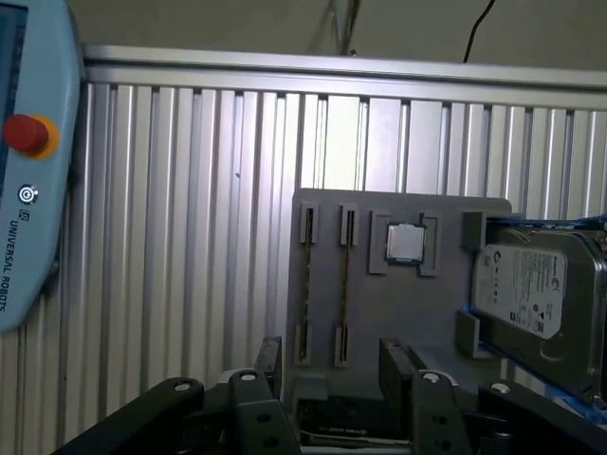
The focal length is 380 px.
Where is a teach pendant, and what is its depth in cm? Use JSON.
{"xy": [29, 161], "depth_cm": 31.4}
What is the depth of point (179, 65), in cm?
35.3
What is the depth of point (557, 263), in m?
0.238
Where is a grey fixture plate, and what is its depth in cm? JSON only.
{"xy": [416, 303], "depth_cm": 35.2}
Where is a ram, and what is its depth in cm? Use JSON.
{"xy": [345, 285], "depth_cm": 34.8}
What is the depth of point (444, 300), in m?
0.351
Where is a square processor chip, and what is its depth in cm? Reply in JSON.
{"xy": [405, 245], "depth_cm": 33.9}
